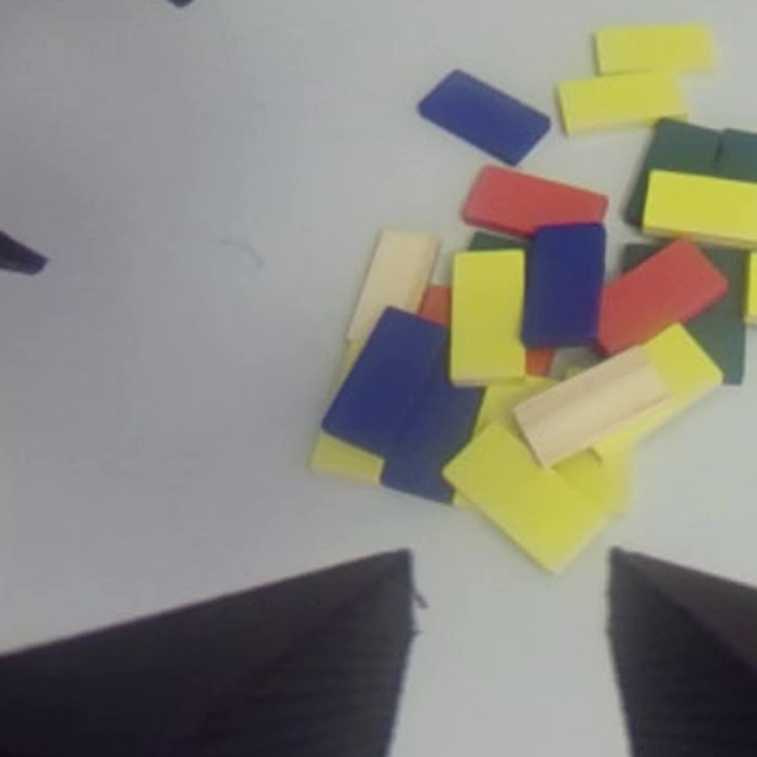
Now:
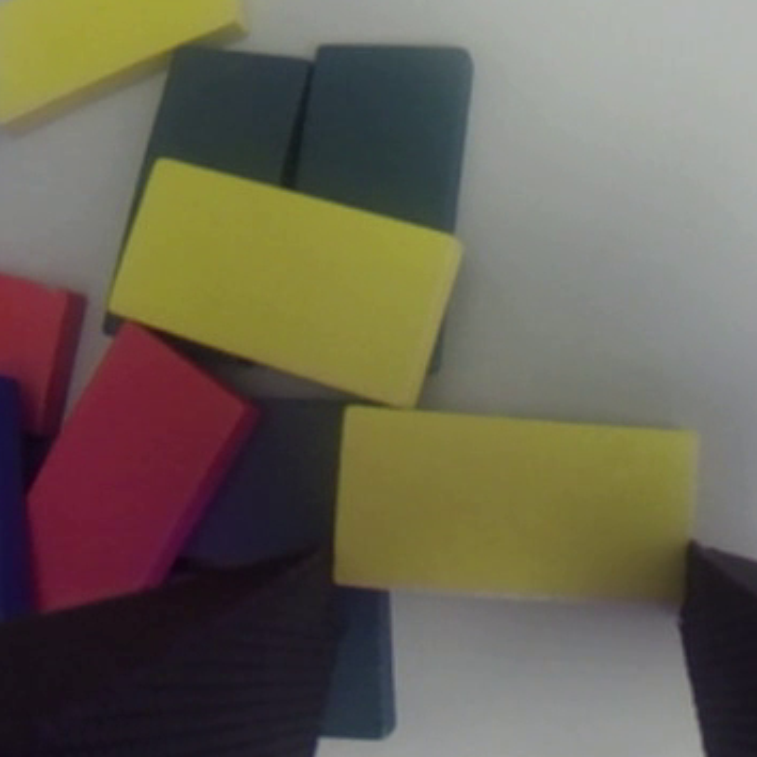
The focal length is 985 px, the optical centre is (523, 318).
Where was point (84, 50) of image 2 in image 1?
[614, 109]
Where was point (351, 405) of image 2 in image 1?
[753, 251]
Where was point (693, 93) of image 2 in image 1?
out of view
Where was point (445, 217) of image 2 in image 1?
out of view
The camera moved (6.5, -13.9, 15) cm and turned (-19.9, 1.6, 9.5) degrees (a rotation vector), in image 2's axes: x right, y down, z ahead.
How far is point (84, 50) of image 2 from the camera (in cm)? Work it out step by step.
Match in image 1: (614, 109)
Lens distortion: too large to triangulate
Estimated depth ≈ 13.0 cm
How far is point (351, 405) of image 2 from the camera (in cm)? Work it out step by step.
Match in image 1: (753, 251)
Lens distortion: small
Corrected for the turn = (753, 251) rotated by (19.9, -1.6, -9.5) degrees = (699, -153)
Parallax in y = -153 - 405 = -558 px
Pixels from centre = -153 - 318 = -471 px
Depth = (focal length * move down - pixels from centre * move ahead) / parallax = (985 * (-13.9) - (-471) * 15) / (-558) = (-13691.5 - (-7065)) / (-558) = -6626.5 / (-558) = 11.9 cm
